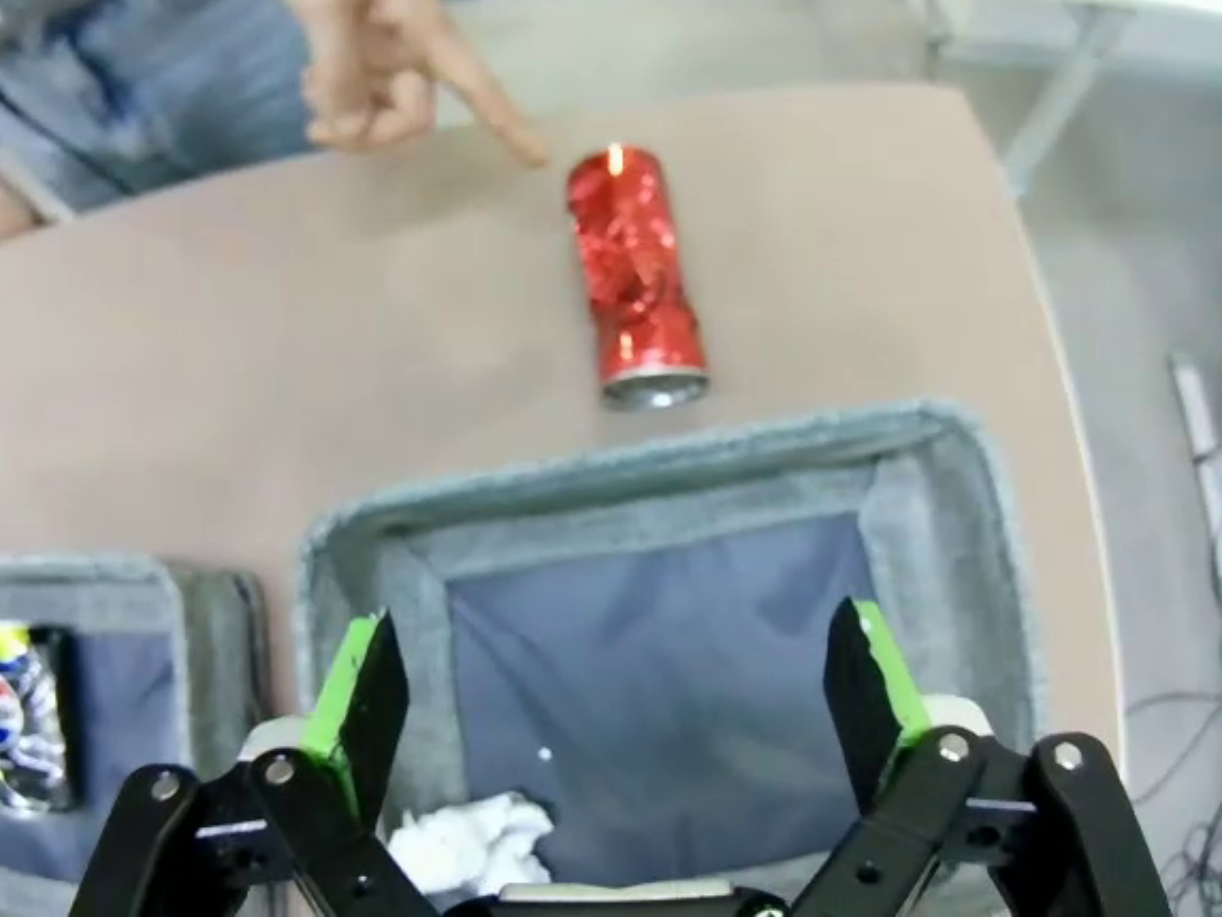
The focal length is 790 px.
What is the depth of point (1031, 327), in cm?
38.4
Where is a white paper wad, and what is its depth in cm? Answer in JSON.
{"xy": [472, 841], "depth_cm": 30.3}
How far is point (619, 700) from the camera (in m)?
0.346
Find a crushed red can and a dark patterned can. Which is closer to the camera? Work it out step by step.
Crushed red can: pixel (634, 278), depth ≈ 36.1 cm
Dark patterned can: pixel (20, 713), depth ≈ 32.6 cm
Depths: 32.6 < 36.1
Closer to the camera: dark patterned can
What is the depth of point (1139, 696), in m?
1.035
